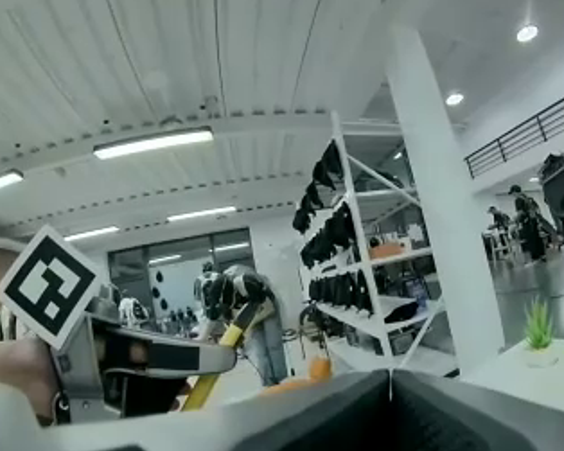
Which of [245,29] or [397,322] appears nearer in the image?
[397,322]

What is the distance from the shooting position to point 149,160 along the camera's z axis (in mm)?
3786

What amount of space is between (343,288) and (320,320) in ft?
5.41

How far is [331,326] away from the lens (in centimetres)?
339.6

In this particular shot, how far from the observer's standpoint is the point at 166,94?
7.621 feet

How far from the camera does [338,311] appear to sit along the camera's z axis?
2440mm

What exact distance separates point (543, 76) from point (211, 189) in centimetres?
814.7

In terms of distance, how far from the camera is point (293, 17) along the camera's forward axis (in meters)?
1.91

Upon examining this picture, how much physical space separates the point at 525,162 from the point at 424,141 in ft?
20.52

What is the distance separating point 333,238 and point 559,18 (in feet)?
23.42

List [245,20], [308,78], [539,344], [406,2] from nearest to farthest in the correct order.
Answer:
1. [539,344]
2. [406,2]
3. [245,20]
4. [308,78]

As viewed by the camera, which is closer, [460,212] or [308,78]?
[460,212]

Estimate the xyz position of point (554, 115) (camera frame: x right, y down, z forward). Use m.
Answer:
(6.161, -2.925, 4.035)

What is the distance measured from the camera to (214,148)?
379.4cm

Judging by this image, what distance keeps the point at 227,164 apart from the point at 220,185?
76.8cm

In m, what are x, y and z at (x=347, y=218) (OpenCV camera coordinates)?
(0.384, -0.045, 1.599)

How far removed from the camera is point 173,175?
170.41 inches

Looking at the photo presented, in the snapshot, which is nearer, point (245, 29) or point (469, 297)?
point (469, 297)

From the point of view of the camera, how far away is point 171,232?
569.0 centimetres

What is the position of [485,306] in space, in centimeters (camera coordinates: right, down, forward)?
(116.4, 48.9, 123.1)

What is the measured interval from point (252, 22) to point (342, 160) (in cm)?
137.8

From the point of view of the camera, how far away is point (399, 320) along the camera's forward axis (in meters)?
1.57

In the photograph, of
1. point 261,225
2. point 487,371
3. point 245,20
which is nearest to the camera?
point 487,371
